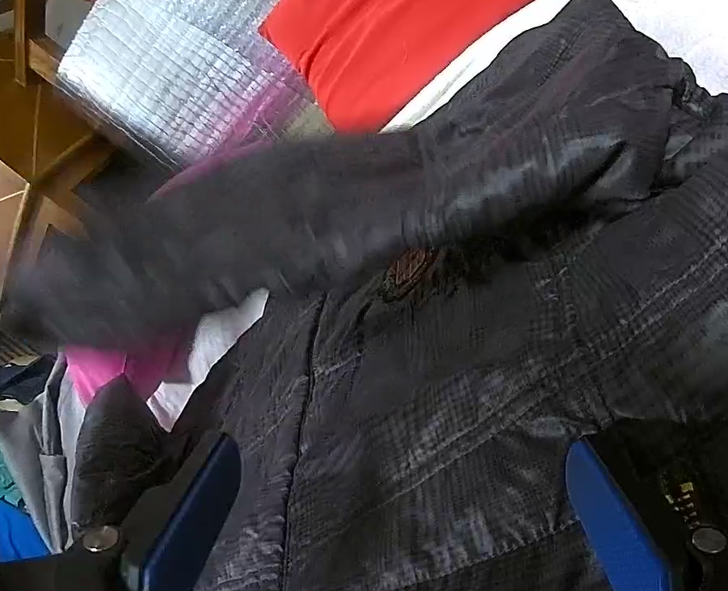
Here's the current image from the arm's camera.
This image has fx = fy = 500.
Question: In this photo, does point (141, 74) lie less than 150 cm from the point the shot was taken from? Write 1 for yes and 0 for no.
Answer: 1

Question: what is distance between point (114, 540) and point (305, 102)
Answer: 917 mm

